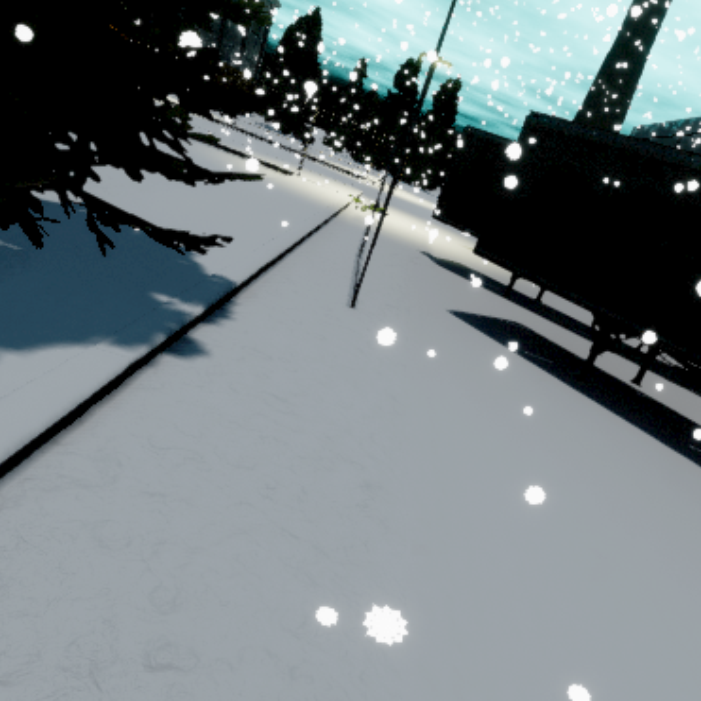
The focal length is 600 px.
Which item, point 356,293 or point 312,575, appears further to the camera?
point 356,293

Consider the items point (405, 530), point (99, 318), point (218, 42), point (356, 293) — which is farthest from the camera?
point (218, 42)

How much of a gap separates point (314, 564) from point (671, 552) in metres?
4.05

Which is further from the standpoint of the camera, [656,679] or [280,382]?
[280,382]

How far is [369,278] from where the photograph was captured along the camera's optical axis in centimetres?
1290

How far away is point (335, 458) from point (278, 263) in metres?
6.76

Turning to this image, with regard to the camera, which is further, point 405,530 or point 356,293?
point 356,293

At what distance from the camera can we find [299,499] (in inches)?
171

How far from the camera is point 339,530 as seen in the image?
4151 mm

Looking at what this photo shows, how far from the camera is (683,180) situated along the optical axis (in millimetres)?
9448

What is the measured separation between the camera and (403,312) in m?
11.4

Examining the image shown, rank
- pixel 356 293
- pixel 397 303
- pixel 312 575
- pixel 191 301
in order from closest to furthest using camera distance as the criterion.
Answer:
pixel 312 575 → pixel 191 301 → pixel 356 293 → pixel 397 303

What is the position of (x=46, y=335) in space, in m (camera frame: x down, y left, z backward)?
(-0.09, 2.43, -5.21)

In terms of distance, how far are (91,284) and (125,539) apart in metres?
3.96

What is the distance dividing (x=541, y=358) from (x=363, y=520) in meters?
8.60

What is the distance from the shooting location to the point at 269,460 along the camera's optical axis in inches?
187

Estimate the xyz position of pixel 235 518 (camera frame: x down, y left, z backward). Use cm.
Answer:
(110, 73, -392)

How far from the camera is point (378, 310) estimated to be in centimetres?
1059

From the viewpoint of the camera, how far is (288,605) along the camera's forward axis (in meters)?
3.33

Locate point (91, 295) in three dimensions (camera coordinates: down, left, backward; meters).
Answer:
(-0.50, 2.53, -6.38)

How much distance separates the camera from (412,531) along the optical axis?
15.1ft

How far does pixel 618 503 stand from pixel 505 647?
341cm

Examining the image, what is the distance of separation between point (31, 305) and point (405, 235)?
722 inches
